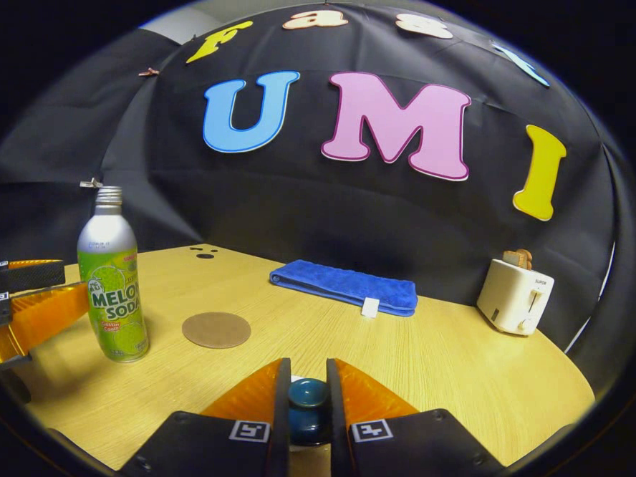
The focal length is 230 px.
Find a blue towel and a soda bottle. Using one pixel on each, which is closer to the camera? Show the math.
Blue towel: at (345, 285), depth: about 56.1 cm
Soda bottle: at (116, 262), depth: about 15.3 cm
Depths: 15.3 < 56.1
Answer: soda bottle
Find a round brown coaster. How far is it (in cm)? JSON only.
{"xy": [218, 330], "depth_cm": 30.3}
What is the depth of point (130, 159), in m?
0.680
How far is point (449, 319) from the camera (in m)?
0.457
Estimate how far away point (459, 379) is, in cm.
23.3
